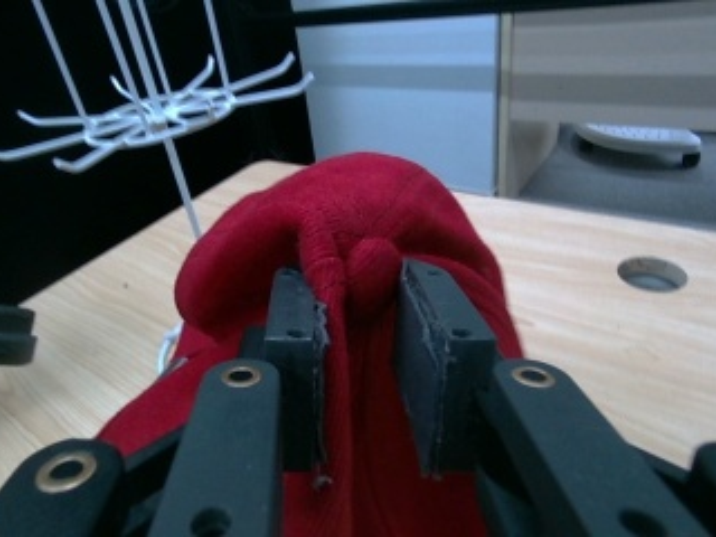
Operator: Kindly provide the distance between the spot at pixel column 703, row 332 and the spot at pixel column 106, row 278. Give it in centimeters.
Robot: 56.5 centimeters
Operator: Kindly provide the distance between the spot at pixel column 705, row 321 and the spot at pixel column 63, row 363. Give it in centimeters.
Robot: 53.2 centimeters
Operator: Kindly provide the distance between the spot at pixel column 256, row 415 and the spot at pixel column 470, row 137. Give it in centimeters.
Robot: 155.7 centimeters
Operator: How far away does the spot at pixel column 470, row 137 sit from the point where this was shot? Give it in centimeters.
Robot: 151.9 centimeters
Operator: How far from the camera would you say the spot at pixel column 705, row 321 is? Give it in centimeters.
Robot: 38.0 centimeters
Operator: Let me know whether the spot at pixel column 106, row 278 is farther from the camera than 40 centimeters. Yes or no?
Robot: yes
